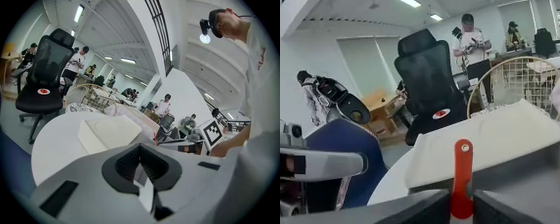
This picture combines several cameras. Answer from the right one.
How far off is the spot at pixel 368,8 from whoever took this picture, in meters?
3.229 m.

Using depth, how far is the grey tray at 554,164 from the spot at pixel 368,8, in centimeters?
425.9 cm.

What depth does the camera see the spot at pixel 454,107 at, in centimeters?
121.9 cm.

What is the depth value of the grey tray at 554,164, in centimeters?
14.9 cm.

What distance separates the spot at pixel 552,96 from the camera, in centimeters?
59.3 cm.

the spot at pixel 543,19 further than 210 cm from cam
Yes.

